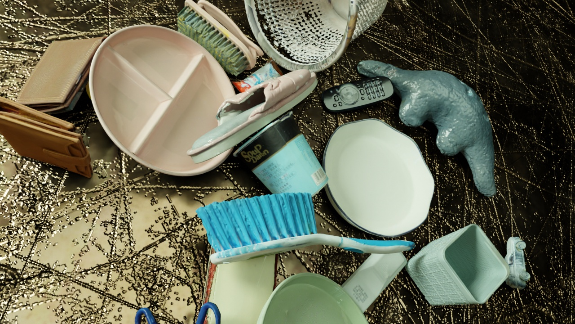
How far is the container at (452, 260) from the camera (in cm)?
63.6
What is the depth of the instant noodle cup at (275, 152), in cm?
62.1
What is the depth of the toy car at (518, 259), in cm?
72.7
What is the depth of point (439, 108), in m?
0.738
